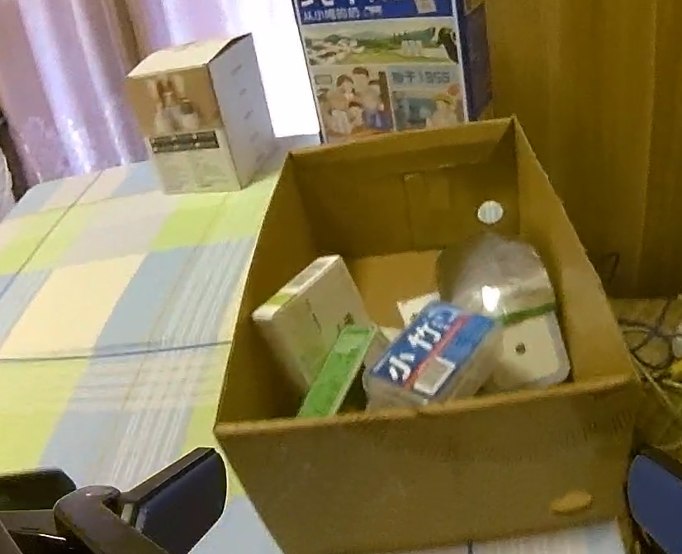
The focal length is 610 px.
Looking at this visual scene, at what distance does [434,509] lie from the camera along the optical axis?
327mm

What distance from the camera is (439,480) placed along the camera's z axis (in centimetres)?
31.1

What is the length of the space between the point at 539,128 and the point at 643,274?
14.55 inches

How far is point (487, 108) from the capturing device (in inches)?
30.62

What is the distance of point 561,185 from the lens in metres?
0.960

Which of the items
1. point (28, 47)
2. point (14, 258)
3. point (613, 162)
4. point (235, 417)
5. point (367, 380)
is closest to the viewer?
point (235, 417)

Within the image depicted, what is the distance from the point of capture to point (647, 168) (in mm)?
927

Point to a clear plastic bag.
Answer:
(496, 272)

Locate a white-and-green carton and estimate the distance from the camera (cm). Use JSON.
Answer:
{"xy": [306, 322], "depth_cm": 39.3}

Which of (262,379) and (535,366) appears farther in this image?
(535,366)

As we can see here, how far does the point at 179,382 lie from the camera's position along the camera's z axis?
0.544 metres

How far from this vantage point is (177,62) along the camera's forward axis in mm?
751

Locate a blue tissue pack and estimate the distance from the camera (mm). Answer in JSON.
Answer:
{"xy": [434, 367], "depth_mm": 358}

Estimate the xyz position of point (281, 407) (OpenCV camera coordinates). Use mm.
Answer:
(-39, 83, 391)

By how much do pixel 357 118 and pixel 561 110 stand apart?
0.325m

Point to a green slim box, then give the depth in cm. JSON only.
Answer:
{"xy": [339, 371], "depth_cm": 38.6}

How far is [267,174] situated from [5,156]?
1371 mm

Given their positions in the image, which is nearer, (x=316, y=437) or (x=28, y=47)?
(x=316, y=437)

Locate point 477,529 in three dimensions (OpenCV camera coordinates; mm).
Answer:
(78, 150, 340)

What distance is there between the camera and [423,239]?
2.009ft

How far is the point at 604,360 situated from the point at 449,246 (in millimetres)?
254
